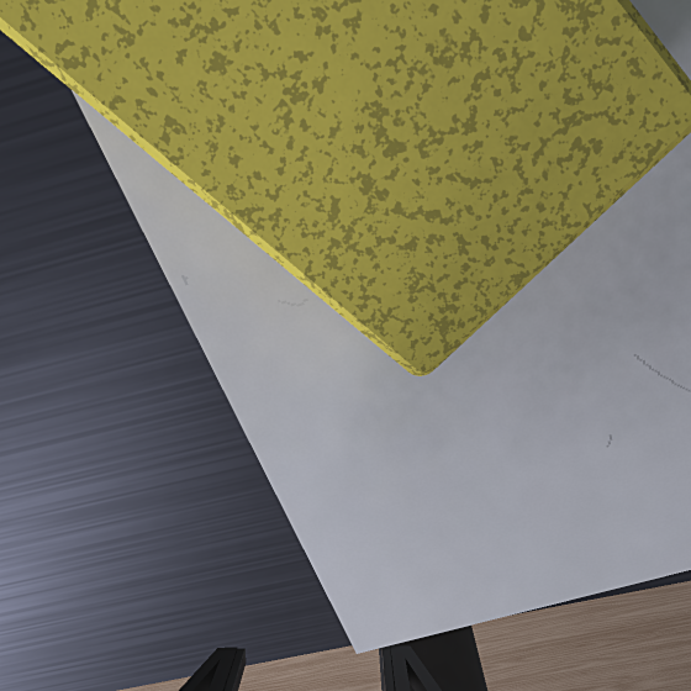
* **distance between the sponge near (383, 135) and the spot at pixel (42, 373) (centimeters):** 11
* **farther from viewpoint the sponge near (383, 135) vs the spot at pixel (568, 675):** spot at pixel (568, 675)
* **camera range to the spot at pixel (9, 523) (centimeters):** 16
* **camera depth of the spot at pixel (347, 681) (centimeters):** 138
